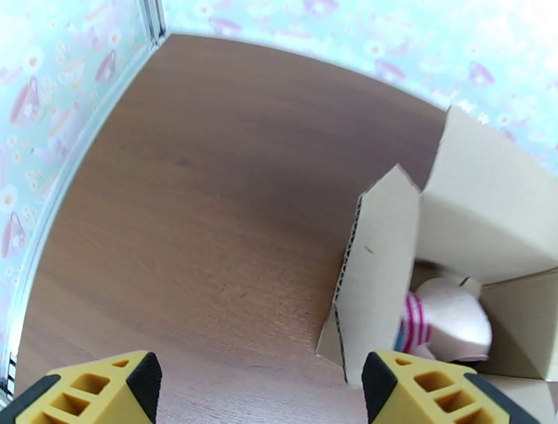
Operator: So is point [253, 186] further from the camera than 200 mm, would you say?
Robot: Yes.
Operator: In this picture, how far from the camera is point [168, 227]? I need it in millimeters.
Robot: 325 mm.
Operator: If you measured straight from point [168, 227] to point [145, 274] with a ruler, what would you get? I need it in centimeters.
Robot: 6.0 cm.
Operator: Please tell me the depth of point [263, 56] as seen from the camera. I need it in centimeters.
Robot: 43.5 cm.
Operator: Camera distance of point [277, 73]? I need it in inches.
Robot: 16.6 in.
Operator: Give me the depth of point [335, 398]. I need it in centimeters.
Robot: 27.4 cm.
